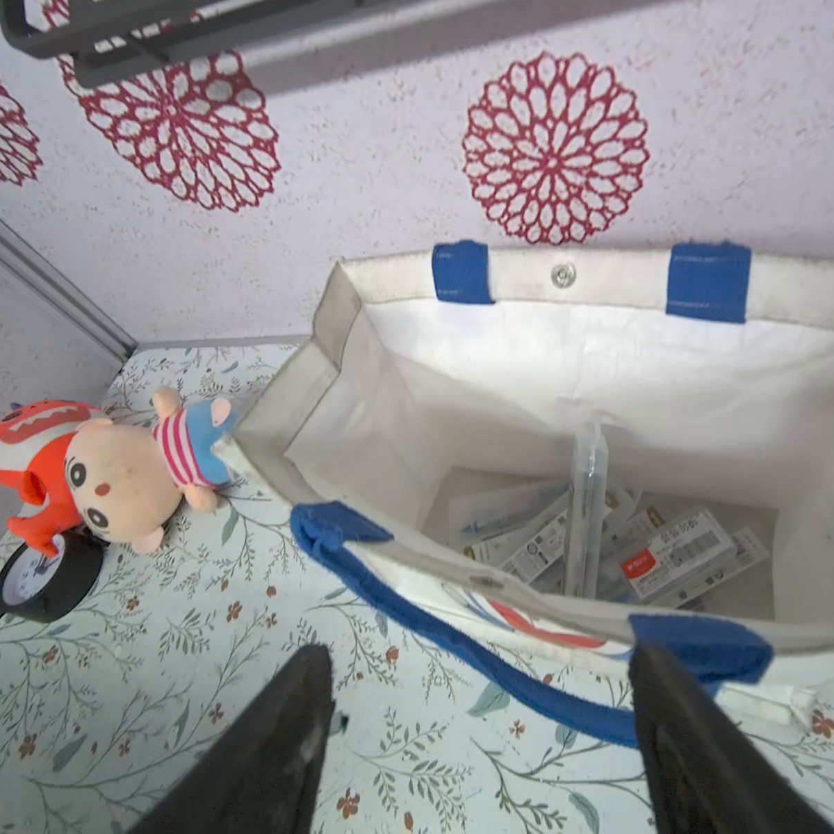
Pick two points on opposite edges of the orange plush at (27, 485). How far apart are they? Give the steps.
True size: about 16.4 cm
Endpoints: (17, 536), (45, 401)
Size in the image = sqrt((45 - 17)^2 + (536 - 401)^2) = 138 px
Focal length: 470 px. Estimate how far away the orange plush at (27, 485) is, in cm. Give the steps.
Depth = focal length * true size / size in the image = 470 * 16.4 / 138 = 55.9 cm
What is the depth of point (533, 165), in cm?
44.1
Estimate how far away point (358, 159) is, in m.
0.469
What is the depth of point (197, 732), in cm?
39.7
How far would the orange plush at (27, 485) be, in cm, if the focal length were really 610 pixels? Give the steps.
Depth = focal length * true size / size in the image = 610 * 16.4 / 138 = 72.5 cm
